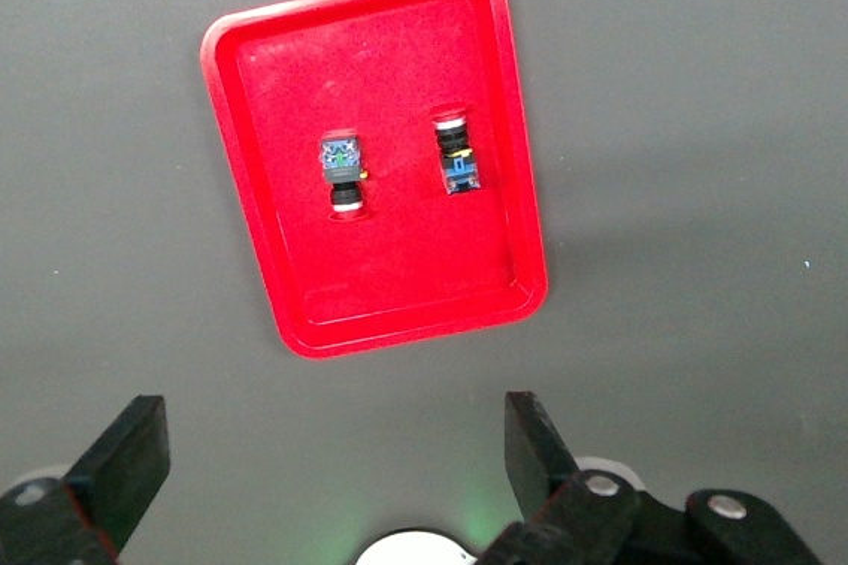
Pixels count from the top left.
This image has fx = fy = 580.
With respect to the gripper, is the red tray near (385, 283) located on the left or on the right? I'd say right.
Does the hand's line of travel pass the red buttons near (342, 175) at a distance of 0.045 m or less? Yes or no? no
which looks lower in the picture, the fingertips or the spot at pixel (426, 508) In the picture, the spot at pixel (426, 508) appears lower than the fingertips.
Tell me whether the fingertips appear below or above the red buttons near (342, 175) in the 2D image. In the 2D image, the fingertips are below the red buttons near (342, 175).
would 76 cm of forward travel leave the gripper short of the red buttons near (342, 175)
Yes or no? no
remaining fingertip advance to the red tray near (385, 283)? About 41.6 cm along the axis.
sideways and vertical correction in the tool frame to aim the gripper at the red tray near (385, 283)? Move 2.1 cm to the right and 4.5 cm down.
